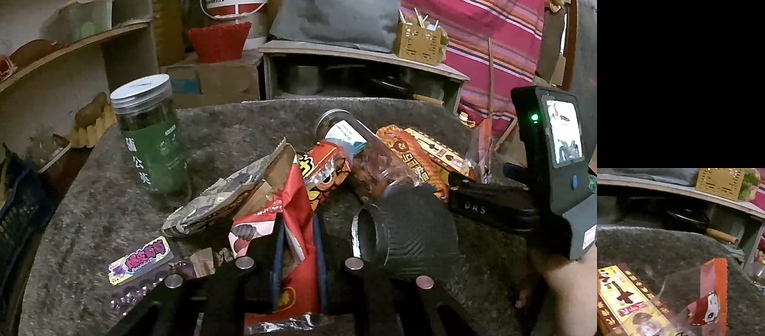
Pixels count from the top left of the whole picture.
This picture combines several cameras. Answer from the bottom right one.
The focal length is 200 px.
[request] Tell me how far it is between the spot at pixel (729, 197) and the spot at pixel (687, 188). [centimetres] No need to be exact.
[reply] Around 15 cm, point to point.
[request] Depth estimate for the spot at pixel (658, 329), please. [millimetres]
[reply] 144 mm or so.
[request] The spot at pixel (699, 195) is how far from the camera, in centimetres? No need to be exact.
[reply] It's 63 cm away.
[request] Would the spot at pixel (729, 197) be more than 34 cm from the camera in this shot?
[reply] Yes
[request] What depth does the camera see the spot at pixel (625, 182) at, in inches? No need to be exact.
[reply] Its depth is about 24 in.
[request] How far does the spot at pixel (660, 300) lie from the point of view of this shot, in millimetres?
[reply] Maybe 177 mm.
